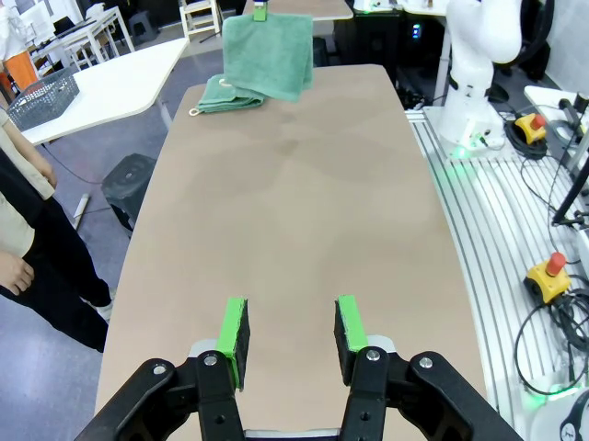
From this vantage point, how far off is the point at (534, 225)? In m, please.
Roughly 0.662 metres from the viewpoint.
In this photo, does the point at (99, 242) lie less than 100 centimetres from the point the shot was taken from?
no
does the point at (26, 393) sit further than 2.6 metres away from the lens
no
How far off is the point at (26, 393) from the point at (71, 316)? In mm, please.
About 978 millimetres.
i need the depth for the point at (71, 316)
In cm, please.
Roughly 88.5 centimetres.
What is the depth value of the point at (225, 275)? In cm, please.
About 53.7 centimetres from the camera.
